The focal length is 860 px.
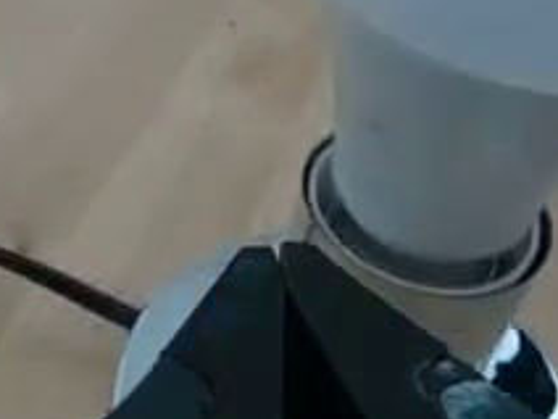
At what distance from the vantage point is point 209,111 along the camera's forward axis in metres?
0.27

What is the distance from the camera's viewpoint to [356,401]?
0.07 metres

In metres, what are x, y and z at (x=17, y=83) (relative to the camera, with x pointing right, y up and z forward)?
(-0.086, 0.041, 0.270)

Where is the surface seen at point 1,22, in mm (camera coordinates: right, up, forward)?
(-99, 67, 291)

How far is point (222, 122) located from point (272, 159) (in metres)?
0.02

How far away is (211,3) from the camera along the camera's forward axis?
316mm

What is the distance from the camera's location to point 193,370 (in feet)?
0.24

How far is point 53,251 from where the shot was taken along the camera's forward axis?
0.736 feet

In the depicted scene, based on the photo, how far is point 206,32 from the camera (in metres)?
0.30

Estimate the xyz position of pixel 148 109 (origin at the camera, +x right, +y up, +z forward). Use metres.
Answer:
(-0.042, 0.032, 0.270)

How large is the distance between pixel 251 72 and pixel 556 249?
0.11 meters

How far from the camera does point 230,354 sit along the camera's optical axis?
0.08m

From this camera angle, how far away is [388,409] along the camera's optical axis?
6.8 cm

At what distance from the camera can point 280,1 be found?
323 millimetres
